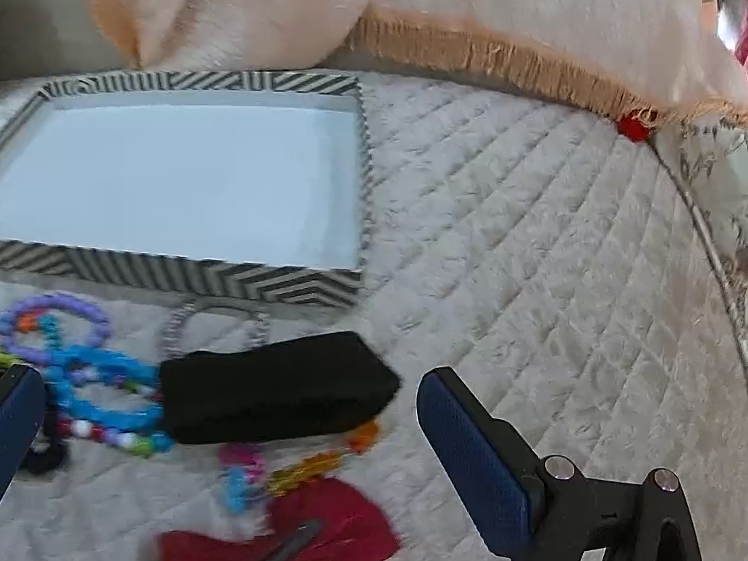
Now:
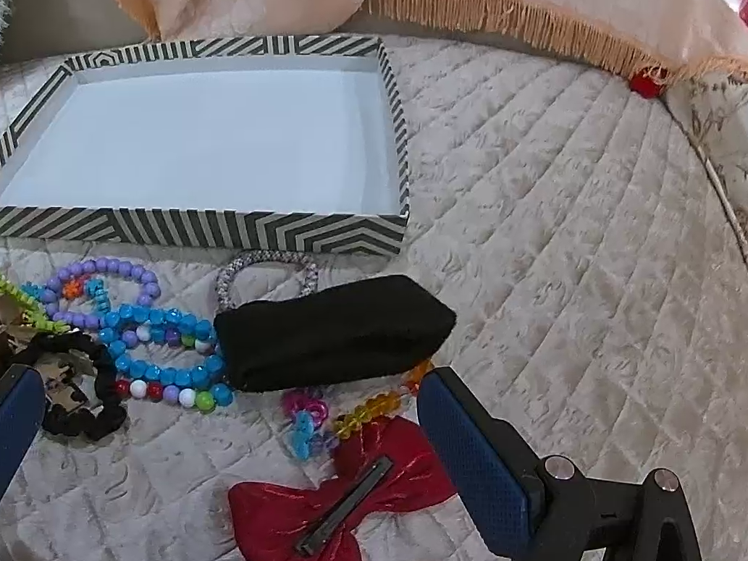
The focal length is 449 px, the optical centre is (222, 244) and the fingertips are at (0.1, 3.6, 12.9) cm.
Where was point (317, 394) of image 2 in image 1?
[255, 449]
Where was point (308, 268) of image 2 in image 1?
[259, 318]
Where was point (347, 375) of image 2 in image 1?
[285, 432]
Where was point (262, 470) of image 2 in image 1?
[194, 521]
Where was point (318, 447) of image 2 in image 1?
[250, 503]
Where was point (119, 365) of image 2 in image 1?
[63, 403]
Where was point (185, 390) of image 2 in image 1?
[125, 434]
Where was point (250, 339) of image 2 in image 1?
[192, 390]
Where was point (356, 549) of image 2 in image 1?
out of view
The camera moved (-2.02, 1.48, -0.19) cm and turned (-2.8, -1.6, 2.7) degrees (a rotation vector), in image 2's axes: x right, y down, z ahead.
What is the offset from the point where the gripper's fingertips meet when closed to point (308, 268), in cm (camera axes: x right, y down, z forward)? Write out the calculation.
Same point in image 1: (259, 318)
Lens distortion: small
Without the rotation = (259, 318) rotated by (2.8, 1.6, -2.7) degrees = (274, 294)
Parallax in x = 274 − 308 = -34 px
Pixels from centre = 274 − 222 = 52 px
Depth = (focal length × move right − pixels from centre × move ahead) / parallax = (449 × (-2.02) − 52 × (-0.19)) / (-34) = (-906.98 − (-9.88)) / (-34) = -897.1 / (-34) = 26.4 cm
Right of the camera = (x − centre x) × depth / focal length = (308 − 222) × 26.4 / 449 = 5.1 cm
Down from the camera = (y − centre y) × depth / focal length = (268 − 244) × 26.4 / 449 = 1.4 cm
From the fingertips = (right, down, depth) − fingertips = (5.1, 1.4, 26.4) − (0.1, 3.6, 12.9) = (5.0, -2.2, 13.5) cm
Would closing now pinch that exact spot? no
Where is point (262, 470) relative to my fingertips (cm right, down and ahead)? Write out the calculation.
Same point in image 1: (194, 521)
Lens distortion: too large to triangulate
Estimated depth ≈ 19.1 cm
Right of the camera ≈ 1.9 cm
Down from the camera ≈ 10.6 cm
From the fingertips = (right, down, depth) − fingertips = (1.9, 10.6, 19.1) − (0.1, 3.6, 12.9) = (1.8, 7.0, 6.2) cm
Would closing now pinch that exact spot? no
